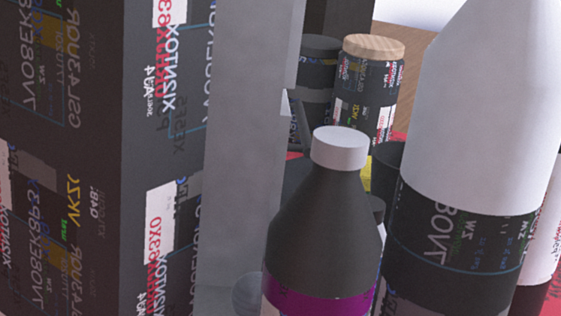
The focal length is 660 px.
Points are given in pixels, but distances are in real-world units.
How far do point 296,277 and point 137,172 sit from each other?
0.340 feet

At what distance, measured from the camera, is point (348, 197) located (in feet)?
1.134

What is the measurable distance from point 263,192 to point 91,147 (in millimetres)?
227

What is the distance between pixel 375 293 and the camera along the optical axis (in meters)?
0.456

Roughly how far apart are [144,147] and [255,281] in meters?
0.219

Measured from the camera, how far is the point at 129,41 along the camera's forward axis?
0.275 m

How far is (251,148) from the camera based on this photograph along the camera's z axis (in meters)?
0.502

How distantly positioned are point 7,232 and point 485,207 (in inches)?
10.79

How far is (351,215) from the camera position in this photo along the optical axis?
0.346 metres

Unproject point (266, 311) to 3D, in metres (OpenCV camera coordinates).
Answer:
(-0.008, 0.087, 0.373)

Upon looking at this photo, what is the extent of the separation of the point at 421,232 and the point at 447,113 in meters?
0.076

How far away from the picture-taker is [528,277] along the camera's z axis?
1.744 ft

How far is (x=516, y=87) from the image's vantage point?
35.1cm

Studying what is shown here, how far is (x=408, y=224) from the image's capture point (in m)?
0.409

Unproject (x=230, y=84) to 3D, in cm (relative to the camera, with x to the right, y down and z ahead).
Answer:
(-3.7, -5.3, 48.1)

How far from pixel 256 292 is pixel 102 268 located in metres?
0.184

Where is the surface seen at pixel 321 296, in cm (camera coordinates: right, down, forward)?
(2.1, 7.3, 34.9)

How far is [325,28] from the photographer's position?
1.758 meters
